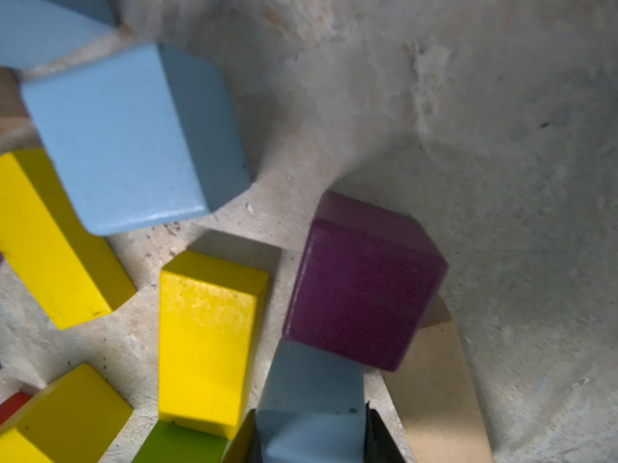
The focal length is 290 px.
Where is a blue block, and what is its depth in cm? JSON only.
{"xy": [136, 120], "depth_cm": 5.5}
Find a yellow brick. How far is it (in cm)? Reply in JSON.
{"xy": [66, 264], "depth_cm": 9.0}
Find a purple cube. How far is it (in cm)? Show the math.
Location: (374, 267)
Opposite edges: (301, 262), (429, 304)
Size in pixels = √((429 − 301)² + (304 − 262)²) = 135 px
Real size ≈ 2.8 cm
Depth = focal length × real size ÷ size in pixels = 290 × 2.8 ÷ 135 = 6.0 cm
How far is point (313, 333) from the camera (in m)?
0.068
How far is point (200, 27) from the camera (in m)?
0.074
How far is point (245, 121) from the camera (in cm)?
8.1
